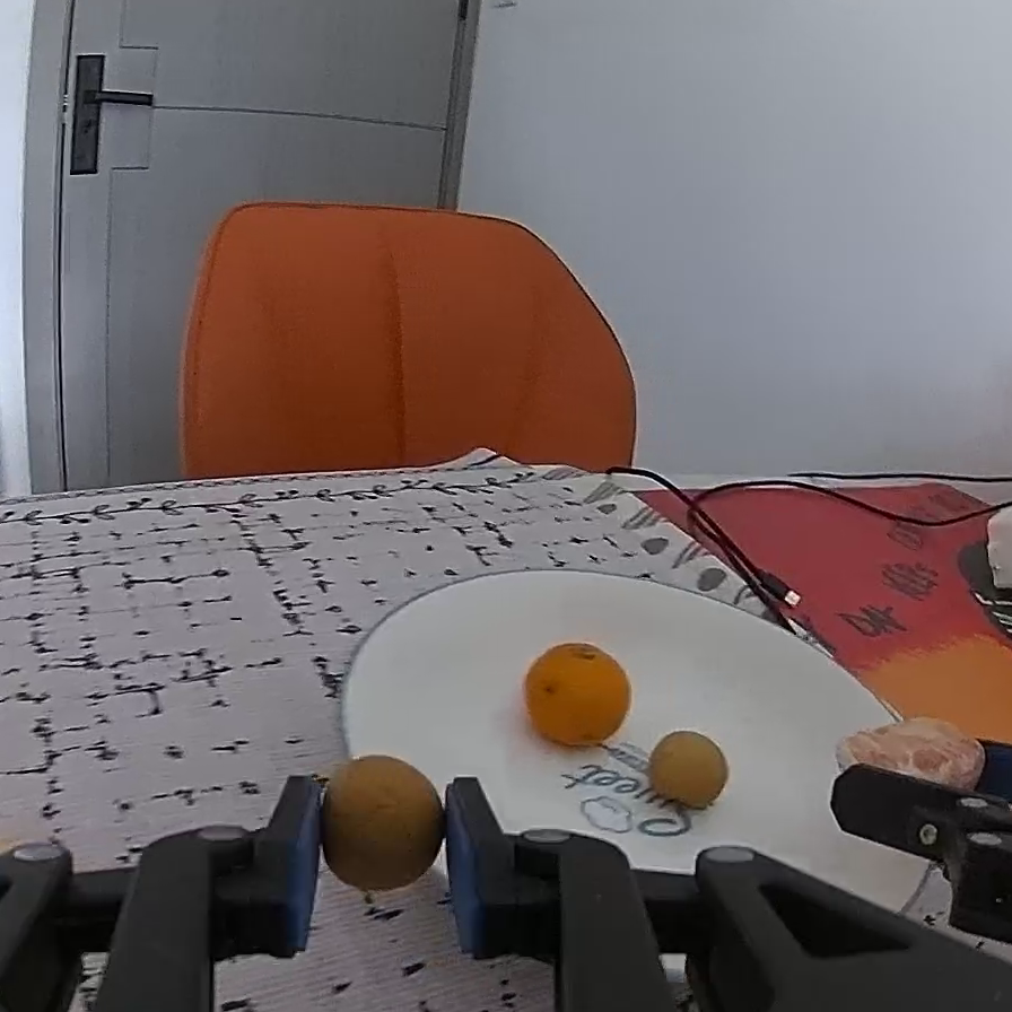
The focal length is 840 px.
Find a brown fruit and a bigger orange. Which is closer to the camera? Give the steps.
Brown fruit: pixel (385, 820), depth ≈ 13.6 cm
Bigger orange: pixel (579, 692), depth ≈ 28.3 cm
Depths: 13.6 < 28.3
Closer: brown fruit
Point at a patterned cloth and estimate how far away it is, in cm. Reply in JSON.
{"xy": [103, 672], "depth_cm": 31.0}
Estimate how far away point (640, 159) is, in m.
1.11
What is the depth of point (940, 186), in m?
0.67
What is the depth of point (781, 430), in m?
0.97
